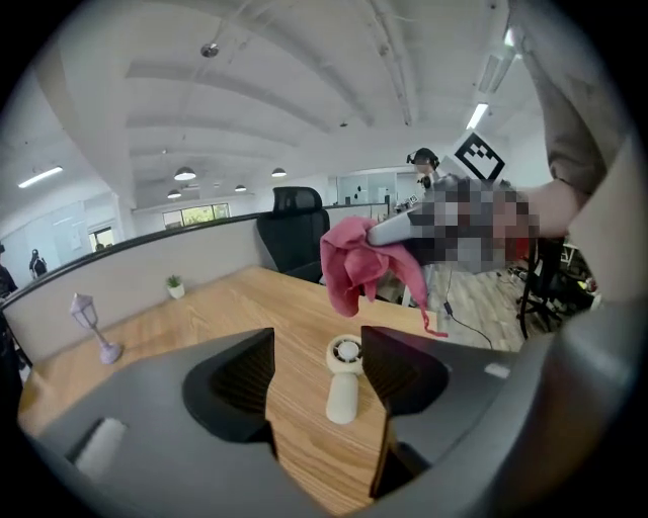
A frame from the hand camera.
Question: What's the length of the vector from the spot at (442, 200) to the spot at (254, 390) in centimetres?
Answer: 22.5

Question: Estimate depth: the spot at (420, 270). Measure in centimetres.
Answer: 17.3

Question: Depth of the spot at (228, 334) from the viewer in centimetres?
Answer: 31.9

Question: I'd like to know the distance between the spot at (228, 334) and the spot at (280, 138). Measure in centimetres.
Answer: 578.0

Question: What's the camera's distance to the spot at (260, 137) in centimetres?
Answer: 388.7

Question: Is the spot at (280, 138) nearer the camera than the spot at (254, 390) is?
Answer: no

